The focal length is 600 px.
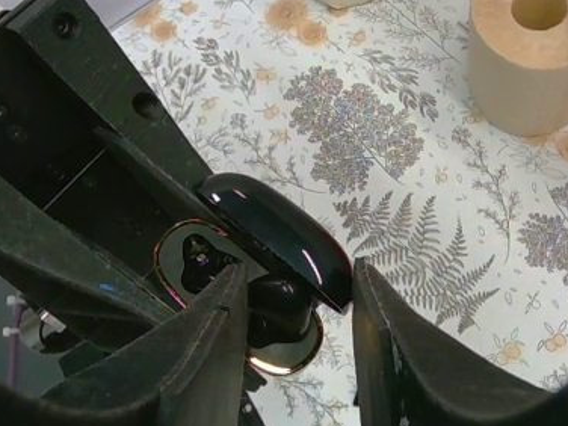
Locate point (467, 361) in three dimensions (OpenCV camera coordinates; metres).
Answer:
(0.027, 0.021, 0.085)

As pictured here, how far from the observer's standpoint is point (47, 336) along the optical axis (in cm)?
56.0

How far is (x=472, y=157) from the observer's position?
519mm

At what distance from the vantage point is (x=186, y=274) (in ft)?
0.545

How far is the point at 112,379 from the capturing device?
77 mm

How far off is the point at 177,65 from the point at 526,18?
357mm

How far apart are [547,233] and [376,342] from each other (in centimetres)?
43.3

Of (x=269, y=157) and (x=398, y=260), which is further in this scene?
(x=269, y=157)

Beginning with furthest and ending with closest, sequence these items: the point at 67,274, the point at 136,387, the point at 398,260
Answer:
the point at 398,260 → the point at 67,274 → the point at 136,387

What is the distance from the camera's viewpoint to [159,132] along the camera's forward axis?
185 millimetres

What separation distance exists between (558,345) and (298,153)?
0.278m

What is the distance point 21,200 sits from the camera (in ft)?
0.561

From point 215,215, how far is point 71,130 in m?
0.064

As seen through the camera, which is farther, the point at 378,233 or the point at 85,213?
the point at 378,233

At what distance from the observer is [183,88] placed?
0.627 m

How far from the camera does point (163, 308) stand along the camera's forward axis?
0.558 feet

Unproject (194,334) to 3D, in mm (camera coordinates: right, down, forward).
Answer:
(-14, 19, 96)

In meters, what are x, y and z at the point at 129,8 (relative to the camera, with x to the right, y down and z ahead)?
(-0.194, -0.257, 0.744)

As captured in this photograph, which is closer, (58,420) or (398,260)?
(58,420)

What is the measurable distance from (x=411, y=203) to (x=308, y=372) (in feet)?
0.556

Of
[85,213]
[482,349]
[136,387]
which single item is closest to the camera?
[136,387]

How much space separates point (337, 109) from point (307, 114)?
30 mm

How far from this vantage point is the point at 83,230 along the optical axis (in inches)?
8.23
